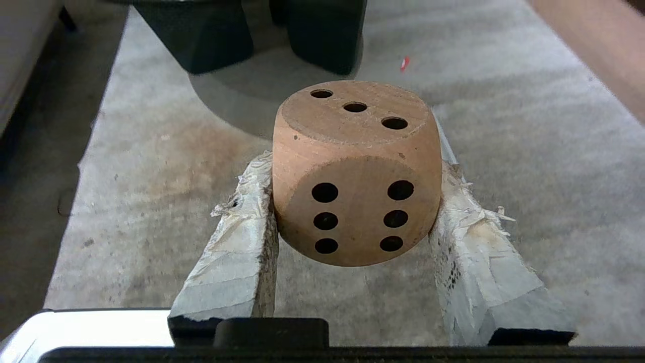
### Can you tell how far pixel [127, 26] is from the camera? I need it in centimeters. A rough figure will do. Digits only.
128

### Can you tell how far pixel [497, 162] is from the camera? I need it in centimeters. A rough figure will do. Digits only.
81

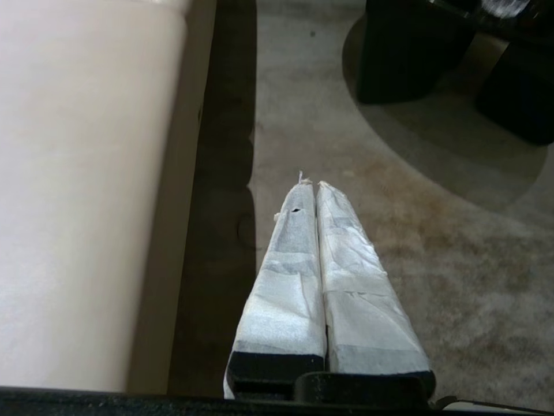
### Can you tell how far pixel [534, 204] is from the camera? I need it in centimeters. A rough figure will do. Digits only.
93

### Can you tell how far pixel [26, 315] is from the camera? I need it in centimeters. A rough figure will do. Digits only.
26

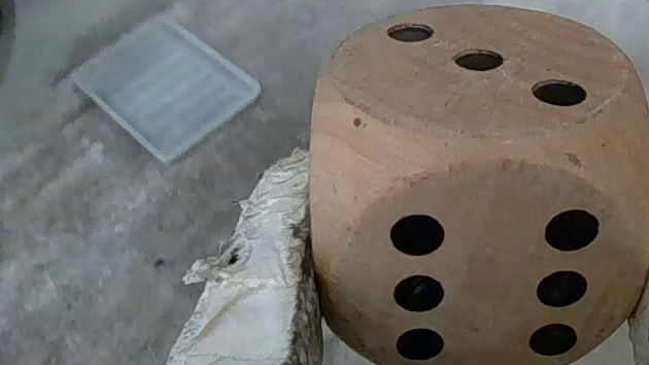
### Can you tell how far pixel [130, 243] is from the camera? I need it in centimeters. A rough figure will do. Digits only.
90

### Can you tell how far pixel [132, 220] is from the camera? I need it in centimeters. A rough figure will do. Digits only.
92

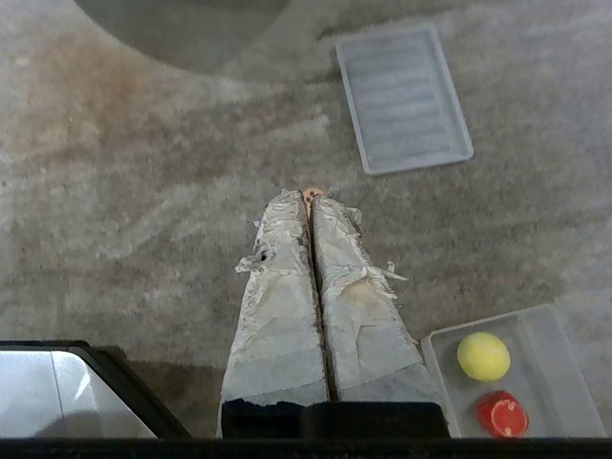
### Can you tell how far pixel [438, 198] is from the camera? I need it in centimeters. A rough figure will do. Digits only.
69

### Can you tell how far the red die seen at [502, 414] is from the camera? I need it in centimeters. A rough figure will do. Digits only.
55

